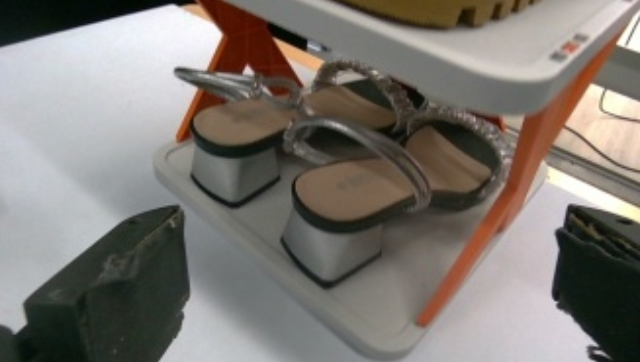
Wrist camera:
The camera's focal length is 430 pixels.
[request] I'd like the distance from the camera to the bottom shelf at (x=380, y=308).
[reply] 24.8 centimetres
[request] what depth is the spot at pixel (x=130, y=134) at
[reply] 36.8 centimetres
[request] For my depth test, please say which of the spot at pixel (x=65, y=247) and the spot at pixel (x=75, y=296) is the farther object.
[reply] The spot at pixel (x=65, y=247)
